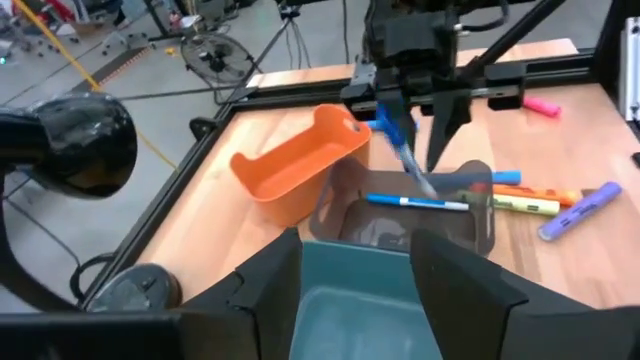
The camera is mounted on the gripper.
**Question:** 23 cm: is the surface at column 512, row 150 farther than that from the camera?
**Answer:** Yes.

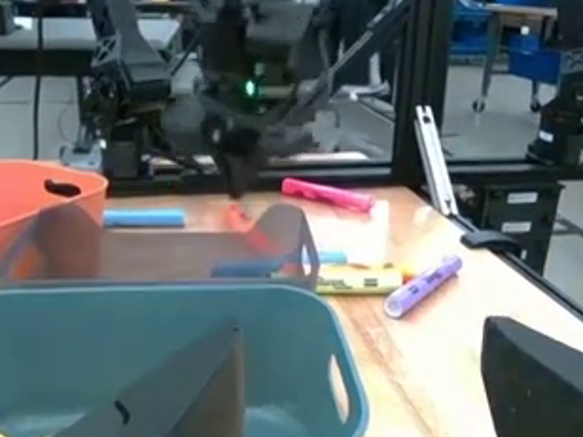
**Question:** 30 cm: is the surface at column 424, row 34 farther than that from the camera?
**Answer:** Yes.

